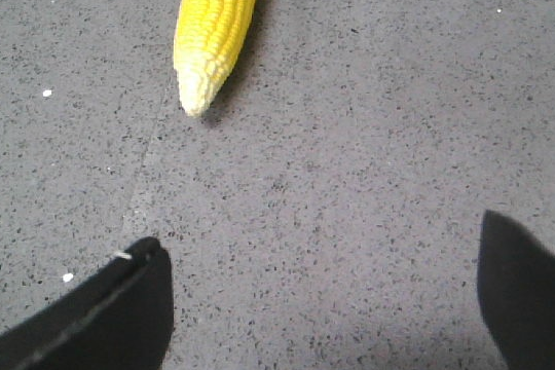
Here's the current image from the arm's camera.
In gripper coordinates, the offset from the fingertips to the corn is 6.9 centimeters to the left, 3.4 centimeters up and 22.9 centimeters forward.
